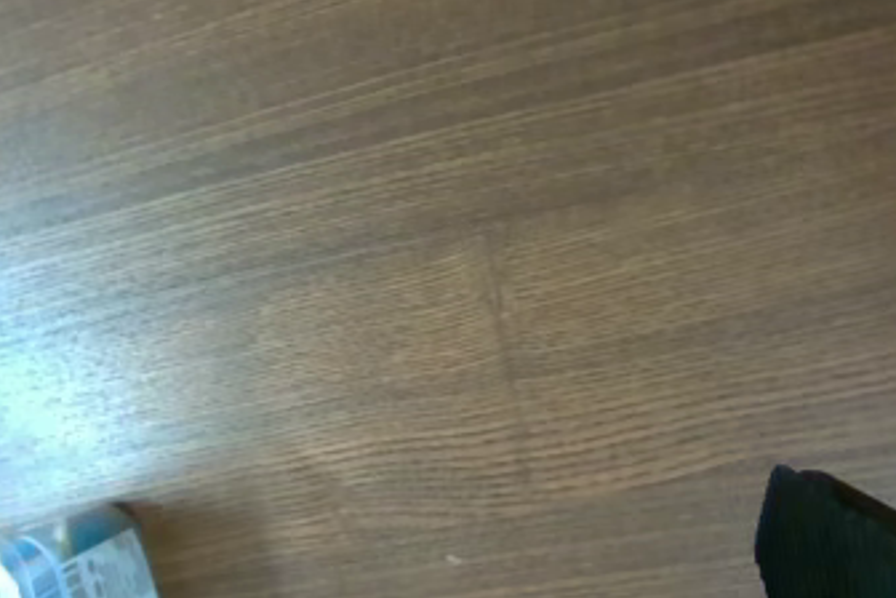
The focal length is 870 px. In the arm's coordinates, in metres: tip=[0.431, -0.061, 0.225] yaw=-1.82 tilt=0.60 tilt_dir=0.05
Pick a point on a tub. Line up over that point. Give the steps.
Tub: at (70, 593)
Where the gripper would land: (494, 374)
Gap right in the image ≈ -0.136 m
Gap up in the image ≈ -0.071 m
Image right, in the arm's axes = (cos(yaw), sin(yaw)) = (cos(-1.82), sin(-1.82)) = (-0.247, -0.969)
Image up, in the arm's axes = (-sin(yaw), cos(yaw)) = (0.969, -0.247)
Move = gap right × image right + gap up × image up = -0.136 × (-0.247, -0.969) + (-0.071) × (0.969, -0.247) = (-0.035, 0.149) m
Target = tip + move = (0.431, -0.061) + (-0.035, 0.149) = (0.396, 0.088) m
Length of the move = √((-0.035)² + 0.149²) = 0.153 m
Lined up before moving (within 0.02 m)? 0.153 ≥ 0.02, so no
